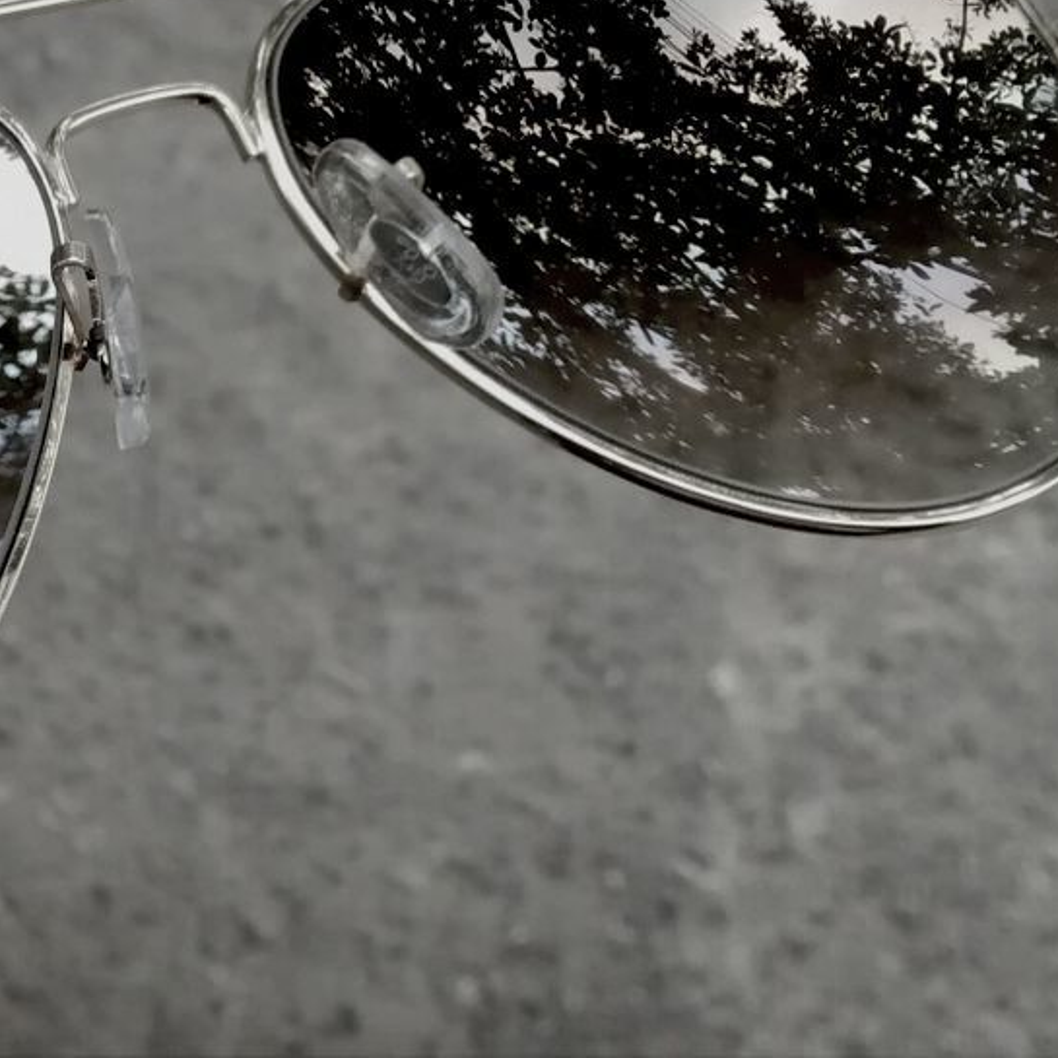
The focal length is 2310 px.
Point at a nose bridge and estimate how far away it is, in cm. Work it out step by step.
Pixel: (136, 105)
Endpoints: (43, 152), (237, 105)
Size in the image = sqrt((237 - 43)**2 + (152 - 105)**2) = 200 px
True size ~ 1.3 cm
Depth = focal length * true size / size in the image = 2310 * 1.3 / 200 = 15.0 cm
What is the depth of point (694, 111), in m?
0.158
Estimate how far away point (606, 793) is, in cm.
17.7
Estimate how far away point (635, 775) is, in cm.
17.8
